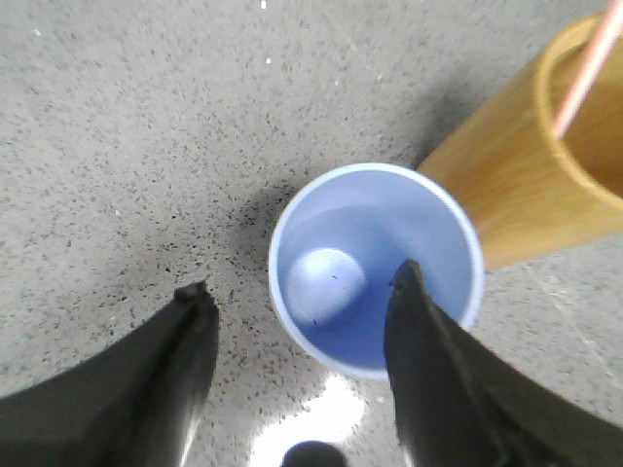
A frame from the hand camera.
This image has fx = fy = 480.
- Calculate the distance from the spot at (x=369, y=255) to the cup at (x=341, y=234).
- My estimate is 0.8 in.
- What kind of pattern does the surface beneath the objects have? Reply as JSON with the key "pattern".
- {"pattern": "speckled"}
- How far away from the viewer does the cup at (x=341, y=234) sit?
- Close to 10.1 in.
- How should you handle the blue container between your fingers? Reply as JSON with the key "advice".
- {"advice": "Close the fingers gently on its wall and keep it upright, taking care not to knock the container beside it."}
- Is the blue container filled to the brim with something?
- No, it looks empty.
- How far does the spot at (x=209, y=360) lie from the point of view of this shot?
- It's 4.5 in away.
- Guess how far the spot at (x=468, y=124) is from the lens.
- It's roughly 8.7 in from the lens.
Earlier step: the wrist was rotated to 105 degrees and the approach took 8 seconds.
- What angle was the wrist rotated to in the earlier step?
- 105 degrees
